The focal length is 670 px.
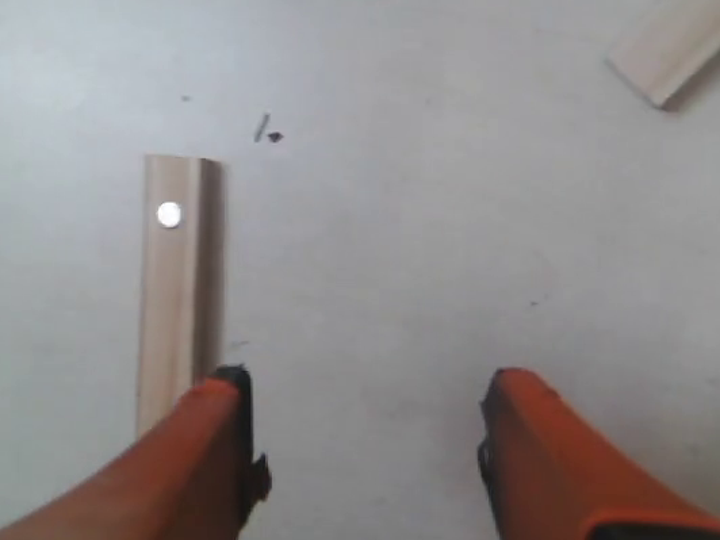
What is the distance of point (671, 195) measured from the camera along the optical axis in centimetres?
16.6

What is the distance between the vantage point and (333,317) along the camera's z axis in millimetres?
189

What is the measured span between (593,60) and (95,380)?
0.170 meters

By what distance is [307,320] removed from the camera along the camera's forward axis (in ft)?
0.628

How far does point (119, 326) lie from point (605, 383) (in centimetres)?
14.0

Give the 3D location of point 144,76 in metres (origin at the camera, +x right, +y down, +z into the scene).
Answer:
(-0.063, -0.057, 0.196)

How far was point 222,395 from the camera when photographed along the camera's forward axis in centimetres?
10.3

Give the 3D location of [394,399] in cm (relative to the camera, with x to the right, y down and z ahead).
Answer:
(1.0, 3.6, 18.8)

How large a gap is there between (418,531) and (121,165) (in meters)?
0.136

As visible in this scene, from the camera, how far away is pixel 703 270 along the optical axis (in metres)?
0.166

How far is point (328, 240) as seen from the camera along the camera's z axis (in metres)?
0.188

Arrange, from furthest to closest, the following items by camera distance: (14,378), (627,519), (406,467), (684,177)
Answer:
(14,378) → (406,467) → (684,177) → (627,519)

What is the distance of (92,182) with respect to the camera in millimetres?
203

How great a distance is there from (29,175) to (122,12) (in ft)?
0.188

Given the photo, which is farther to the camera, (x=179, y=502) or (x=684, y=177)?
(x=684, y=177)

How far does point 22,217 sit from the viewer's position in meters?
0.209

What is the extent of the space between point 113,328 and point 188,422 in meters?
0.122

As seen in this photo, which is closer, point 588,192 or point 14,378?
point 588,192

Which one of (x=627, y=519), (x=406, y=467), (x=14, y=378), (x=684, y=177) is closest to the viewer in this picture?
(x=627, y=519)

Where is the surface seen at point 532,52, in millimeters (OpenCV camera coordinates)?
(45, -56, 170)

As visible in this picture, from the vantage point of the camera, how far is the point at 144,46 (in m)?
0.195

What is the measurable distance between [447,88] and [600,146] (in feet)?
0.139

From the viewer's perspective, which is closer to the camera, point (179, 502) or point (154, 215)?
point (179, 502)
